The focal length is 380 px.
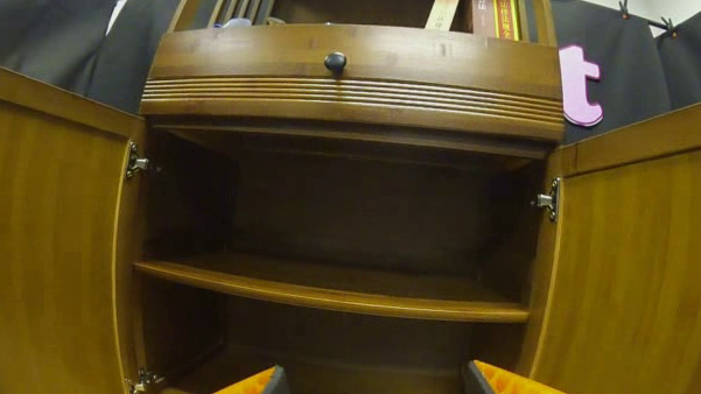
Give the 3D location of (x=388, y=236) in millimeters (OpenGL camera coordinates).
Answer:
(82, -95, -791)

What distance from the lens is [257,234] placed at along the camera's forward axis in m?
0.814

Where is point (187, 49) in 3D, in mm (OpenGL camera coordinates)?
(-235, 238, -460)

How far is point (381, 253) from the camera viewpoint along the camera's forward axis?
78.9cm

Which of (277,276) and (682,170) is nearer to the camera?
(682,170)

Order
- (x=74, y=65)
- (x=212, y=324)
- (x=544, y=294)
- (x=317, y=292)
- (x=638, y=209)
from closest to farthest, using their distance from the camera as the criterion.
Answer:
1. (x=638, y=209)
2. (x=544, y=294)
3. (x=317, y=292)
4. (x=212, y=324)
5. (x=74, y=65)

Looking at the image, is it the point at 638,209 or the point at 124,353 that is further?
the point at 124,353

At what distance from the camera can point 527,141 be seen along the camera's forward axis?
0.410 metres

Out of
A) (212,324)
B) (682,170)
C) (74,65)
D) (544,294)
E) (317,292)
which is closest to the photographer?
(682,170)

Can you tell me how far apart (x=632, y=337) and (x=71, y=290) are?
57.7cm

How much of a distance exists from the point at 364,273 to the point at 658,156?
1.734 ft

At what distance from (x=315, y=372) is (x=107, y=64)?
1.279 m

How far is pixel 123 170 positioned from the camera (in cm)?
43.3

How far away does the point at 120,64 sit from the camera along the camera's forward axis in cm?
104.2

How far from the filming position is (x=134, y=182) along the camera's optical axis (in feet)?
1.513

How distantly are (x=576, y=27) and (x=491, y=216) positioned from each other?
2.740 feet

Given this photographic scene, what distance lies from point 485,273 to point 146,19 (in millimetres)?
1410

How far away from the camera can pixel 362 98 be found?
0.427m

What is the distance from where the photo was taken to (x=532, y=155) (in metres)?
0.416

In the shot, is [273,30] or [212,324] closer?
[273,30]

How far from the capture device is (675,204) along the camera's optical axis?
0.629 feet

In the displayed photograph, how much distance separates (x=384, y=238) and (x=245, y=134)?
41.7 cm

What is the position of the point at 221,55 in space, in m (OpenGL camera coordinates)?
(-0.178, 0.218, -0.454)
